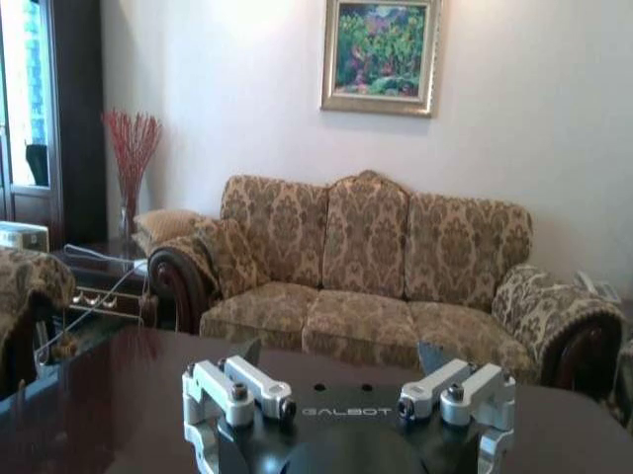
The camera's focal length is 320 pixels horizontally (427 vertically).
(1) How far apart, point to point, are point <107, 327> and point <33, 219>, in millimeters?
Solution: 951 millimeters
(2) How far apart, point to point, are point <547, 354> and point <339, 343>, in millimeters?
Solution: 930 millimeters
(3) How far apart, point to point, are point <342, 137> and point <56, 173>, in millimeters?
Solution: 2094 millimeters
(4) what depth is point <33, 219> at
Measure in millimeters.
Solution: 2417 millimeters
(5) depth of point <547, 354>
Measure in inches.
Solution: 56.0 inches
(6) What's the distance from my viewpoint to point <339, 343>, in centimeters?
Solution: 154.3 centimeters
